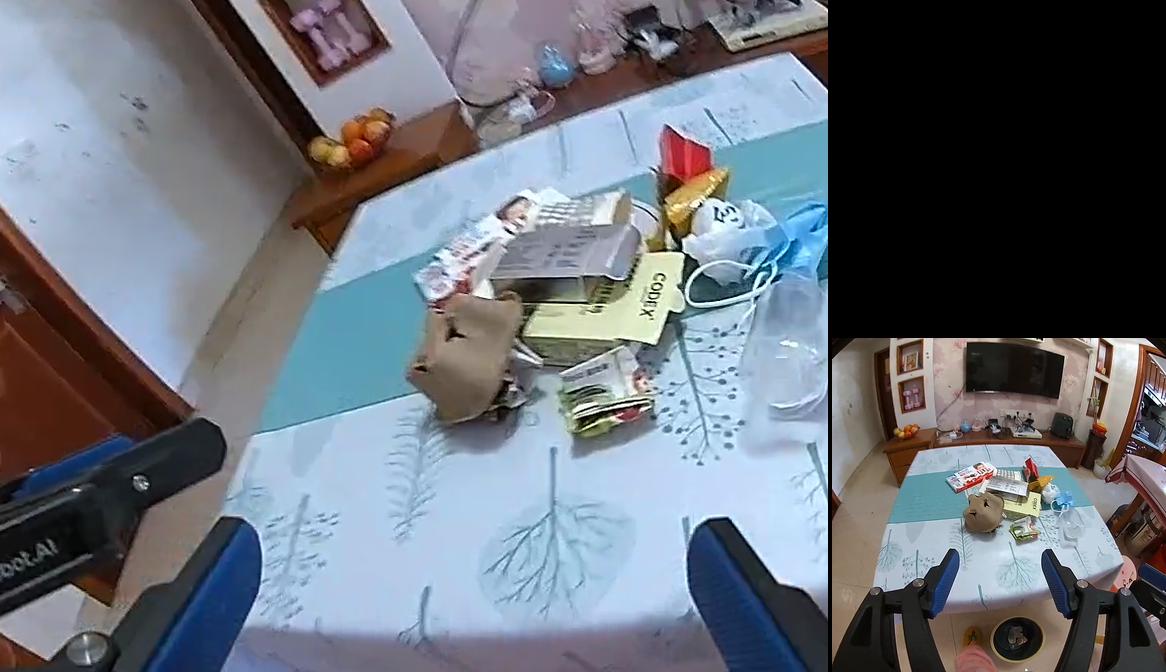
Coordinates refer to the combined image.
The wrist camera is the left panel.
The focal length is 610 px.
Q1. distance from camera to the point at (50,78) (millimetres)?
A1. It's 2127 mm away.

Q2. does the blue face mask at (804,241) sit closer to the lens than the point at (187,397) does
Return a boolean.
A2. True

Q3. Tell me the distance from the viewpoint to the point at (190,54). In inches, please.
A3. I'd estimate 116.0 in.

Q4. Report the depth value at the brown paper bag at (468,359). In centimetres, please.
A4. The brown paper bag at (468,359) sits about 41.0 cm away.

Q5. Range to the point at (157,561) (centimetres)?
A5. Looks like 176.6 cm.

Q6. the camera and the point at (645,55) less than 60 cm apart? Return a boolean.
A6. False

